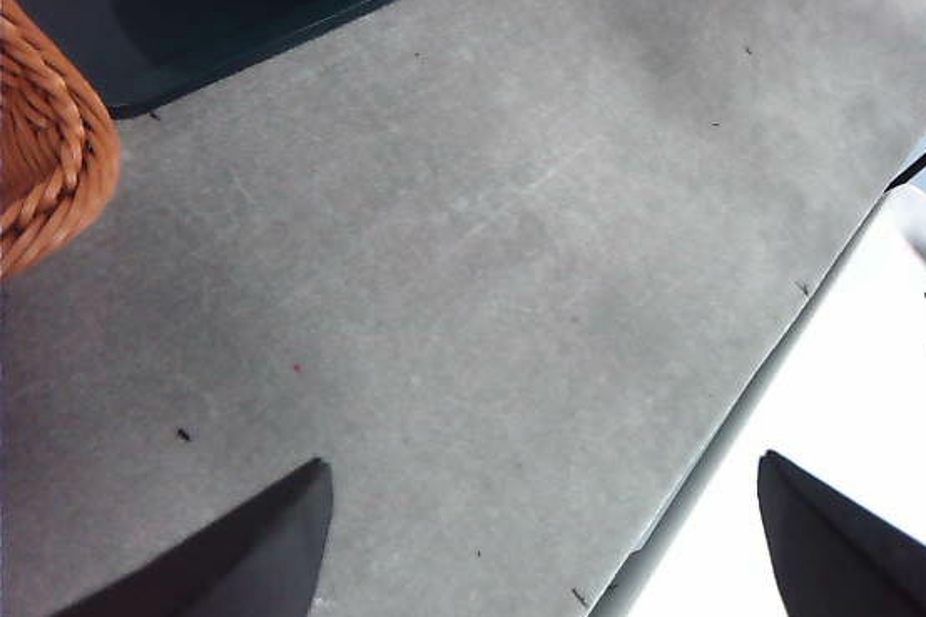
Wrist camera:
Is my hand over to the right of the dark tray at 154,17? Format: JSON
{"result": true}
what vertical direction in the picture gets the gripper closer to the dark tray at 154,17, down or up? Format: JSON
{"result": "up"}
